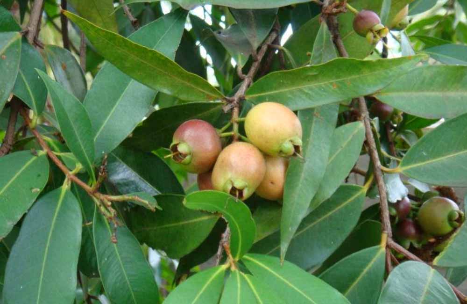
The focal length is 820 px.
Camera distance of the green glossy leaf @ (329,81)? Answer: ~51.1 cm
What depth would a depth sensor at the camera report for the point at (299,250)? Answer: ~55.5 cm
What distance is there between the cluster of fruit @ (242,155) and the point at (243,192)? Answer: ~2.3 cm
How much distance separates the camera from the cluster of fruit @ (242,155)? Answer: ~48.9 cm
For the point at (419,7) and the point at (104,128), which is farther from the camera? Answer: the point at (419,7)
